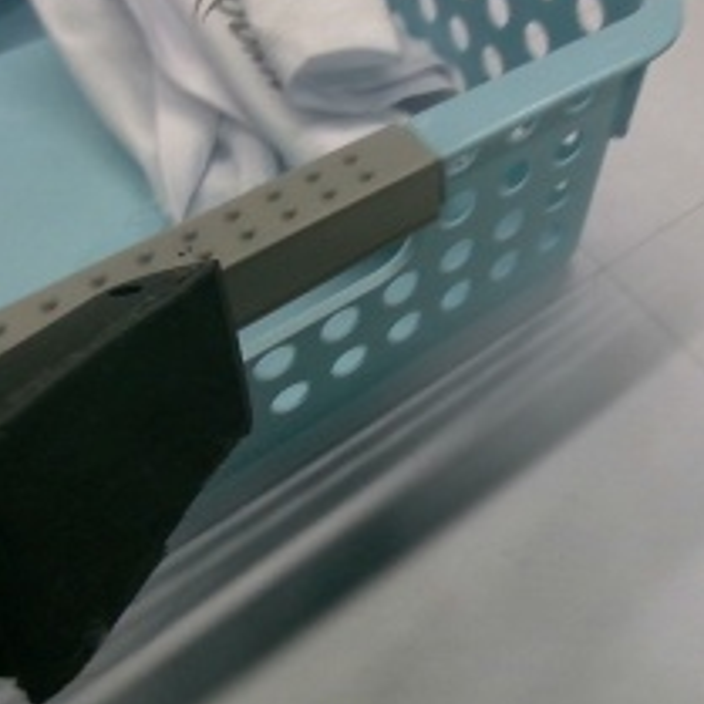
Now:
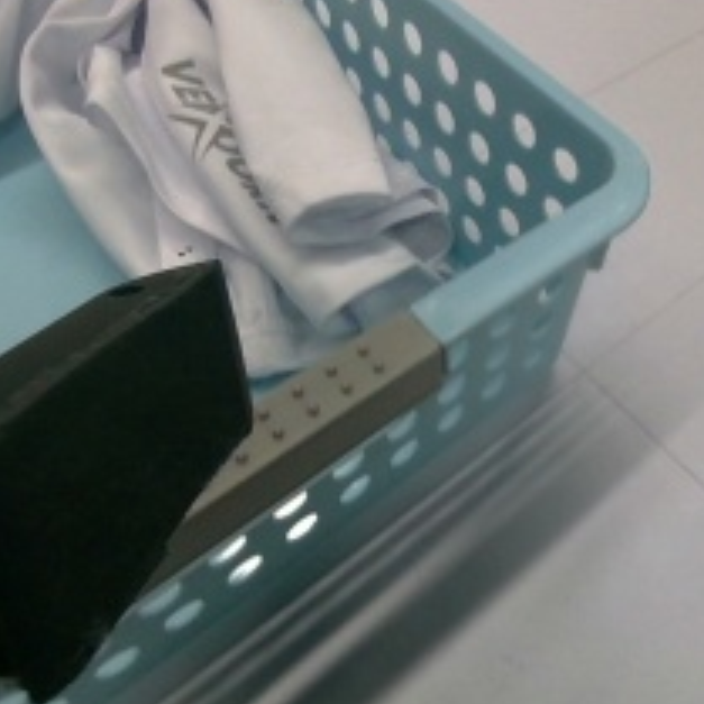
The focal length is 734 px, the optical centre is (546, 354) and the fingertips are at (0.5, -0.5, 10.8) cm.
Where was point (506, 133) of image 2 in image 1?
out of view
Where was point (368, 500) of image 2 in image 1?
[366, 380]
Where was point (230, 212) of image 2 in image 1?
[232, 79]
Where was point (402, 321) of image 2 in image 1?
[396, 130]
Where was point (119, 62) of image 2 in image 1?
out of view
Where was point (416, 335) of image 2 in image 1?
[409, 145]
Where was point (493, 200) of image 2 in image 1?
[511, 67]
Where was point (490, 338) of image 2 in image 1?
[499, 196]
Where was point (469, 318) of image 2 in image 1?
[474, 133]
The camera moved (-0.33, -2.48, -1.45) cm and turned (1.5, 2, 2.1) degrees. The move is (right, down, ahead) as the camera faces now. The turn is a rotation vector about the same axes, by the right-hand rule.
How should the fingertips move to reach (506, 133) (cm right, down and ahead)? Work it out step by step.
Match in image 1: out of view, so can't triangulate
Depth ≈ 18.5 cm
Right of the camera = (x - centre x) * depth / focal length = (506 - 546) * 18.5 / 734 = -1.0 cm
Down from the camera = (y - centre y) * depth / focal length = (133 - 354) * 18.5 / 734 = -5.6 cm
From the fingertips = (right, down, depth) - fingertips = (-1.0, -5.6, 18.5) - (0.5, -0.5, 10.8) = (-1.5, -5.1, 7.7) cm
Between the fingers? no
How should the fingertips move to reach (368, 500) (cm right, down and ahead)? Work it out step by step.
Match in image 1: (366, 380)
Lens distortion: small
Without the rotation = (366, 380) rotated by (-1.5, -2, -2.1) degrees = (340, 407)
Parallax in y = 407 - 500 = -93 px
Pixels from centre = 407 - 354 = 53 px
Depth = (focal length * move down - pixels from centre * move ahead) / parallax = (734 * (-2.48) - 53 * (-1.45)) / (-93) = (-1820.32 - (-76.85)) / (-93) = -1743.47 / (-93) = 18.7 cm
Right of the camera = (x - centre x) * depth / focal length = (368 - 546) * 18.7 / 734 = -4.5 cm
Down from the camera = (y - centre y) * depth / focal length = (500 - 354) * 18.7 / 734 = 3.7 cm
From the fingertips = (right, down, depth) - fingertips = (-4.5, 3.7, 18.7) - (0.5, -0.5, 10.8) = (-5.0, 4.2, 7.9) cm
Between the fingers? no
